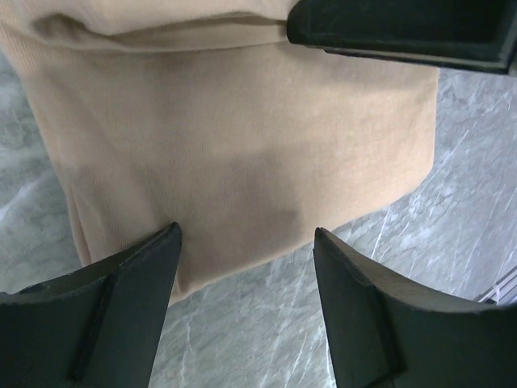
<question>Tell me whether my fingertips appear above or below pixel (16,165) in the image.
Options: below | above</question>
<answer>below</answer>
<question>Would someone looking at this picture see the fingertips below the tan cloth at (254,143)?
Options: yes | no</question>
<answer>yes</answer>
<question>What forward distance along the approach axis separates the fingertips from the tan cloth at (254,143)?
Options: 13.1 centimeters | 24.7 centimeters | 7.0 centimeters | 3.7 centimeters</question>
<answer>3.7 centimeters</answer>
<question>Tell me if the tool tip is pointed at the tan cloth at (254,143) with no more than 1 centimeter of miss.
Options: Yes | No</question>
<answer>No</answer>
